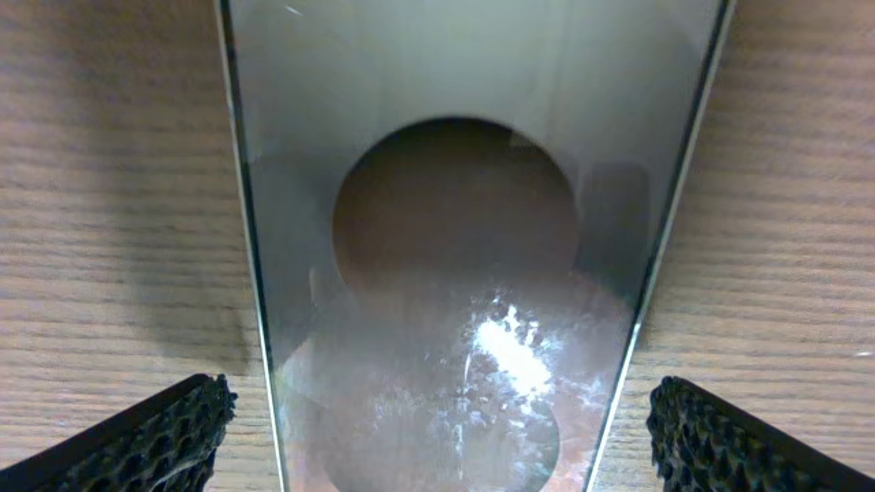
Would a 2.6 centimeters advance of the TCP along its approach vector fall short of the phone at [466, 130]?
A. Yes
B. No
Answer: B
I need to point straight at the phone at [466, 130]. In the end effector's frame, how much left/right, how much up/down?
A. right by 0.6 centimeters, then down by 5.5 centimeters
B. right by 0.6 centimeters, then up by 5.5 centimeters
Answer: B
